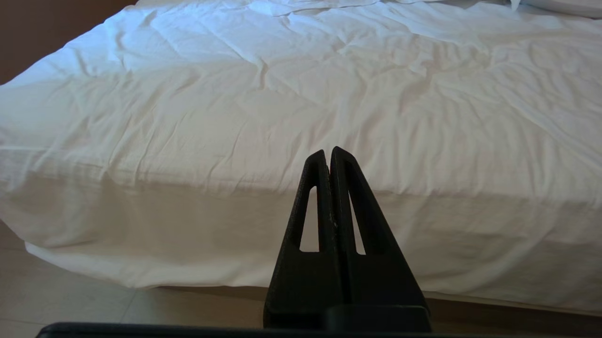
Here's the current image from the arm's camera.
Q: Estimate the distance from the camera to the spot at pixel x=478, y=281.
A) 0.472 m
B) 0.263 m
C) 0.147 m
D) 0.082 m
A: A
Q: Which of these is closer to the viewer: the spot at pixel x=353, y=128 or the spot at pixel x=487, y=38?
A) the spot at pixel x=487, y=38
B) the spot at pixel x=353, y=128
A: B
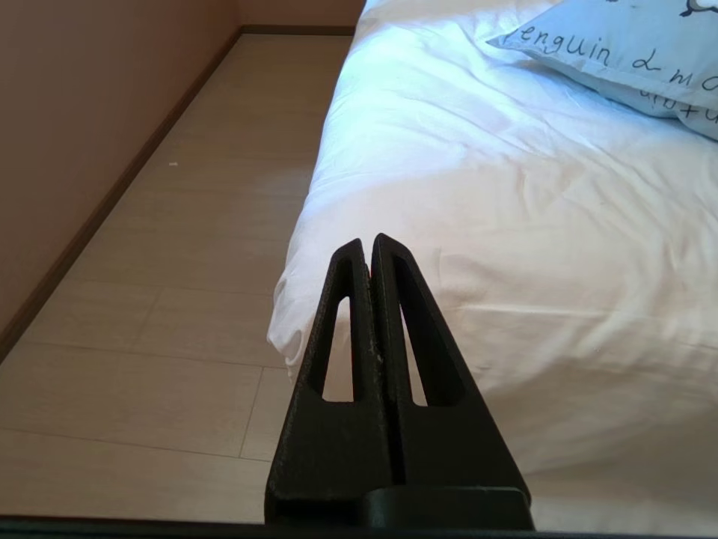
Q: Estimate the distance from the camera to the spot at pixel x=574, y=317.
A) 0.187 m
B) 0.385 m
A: B
